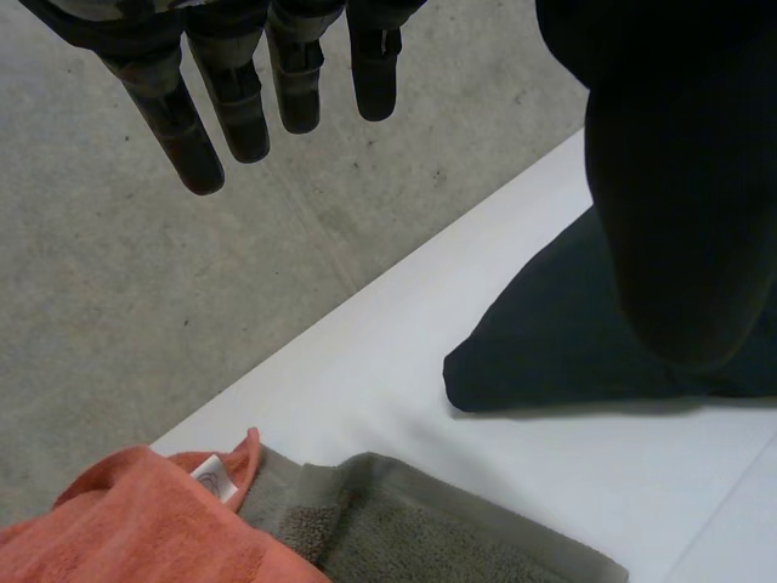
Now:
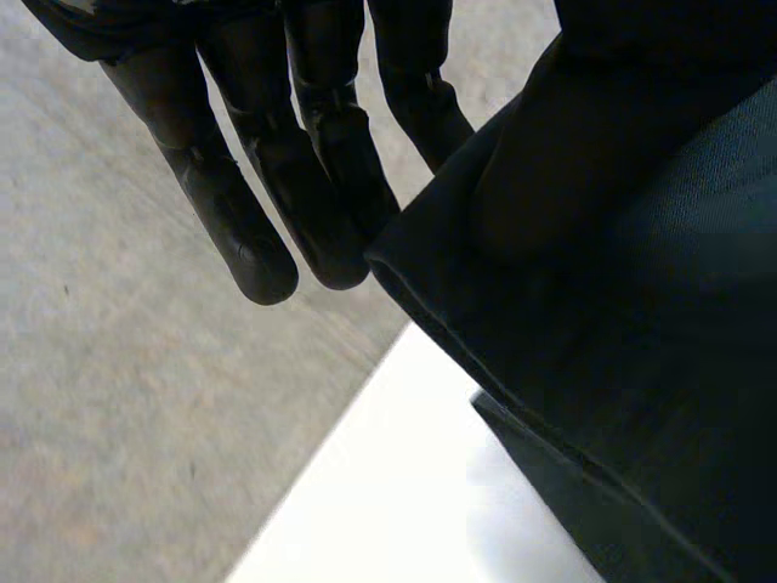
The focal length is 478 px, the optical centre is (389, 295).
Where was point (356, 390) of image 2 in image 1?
[335, 304]
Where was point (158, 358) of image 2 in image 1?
[185, 222]
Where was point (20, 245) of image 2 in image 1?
[99, 88]
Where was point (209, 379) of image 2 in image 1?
[221, 253]
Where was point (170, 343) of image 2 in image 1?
[198, 212]
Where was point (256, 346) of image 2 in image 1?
[267, 240]
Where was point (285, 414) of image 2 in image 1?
[273, 304]
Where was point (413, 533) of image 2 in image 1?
[368, 391]
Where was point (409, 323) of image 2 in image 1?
[395, 265]
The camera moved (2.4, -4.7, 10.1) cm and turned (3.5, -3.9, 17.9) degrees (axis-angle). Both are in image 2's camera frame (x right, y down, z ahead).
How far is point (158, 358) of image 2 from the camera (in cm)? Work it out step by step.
Same point in image 1: (185, 222)
Lens distortion: small
With the camera's turn undone = (185, 222) rotated by (-3.5, 3.9, -17.9) degrees = (215, 312)
Parallax in x = 215 - 158 = 57 px
Pixels from centre = 215 - 389 = -174 px
Depth = (focal length * move right - pixels from centre * move ahead) / parallax = (478 * 2.4 - (-174) * 10.1) / 57 = (1147.2 - (-1757.4)) / 57 = 2904.6 / 57 = 51.0 cm
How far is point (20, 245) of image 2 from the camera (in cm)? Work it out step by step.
Same point in image 1: (99, 88)
Lens distortion: small
With the camera's turn undone = (99, 88) rotated by (-3.5, 3.9, -17.9) degrees = (104, 216)
Parallax in x = 104 - 20 = 84 px
Pixels from centre = 104 - 389 = -285 px
Depth = (focal length * move right - pixels from centre * move ahead) / parallax = (478 * 2.4 - (-285) * 10.1) / 84 = (1147.2 - (-2878.5)) / 84 = 4025.7 / 84 = 47.9 cm
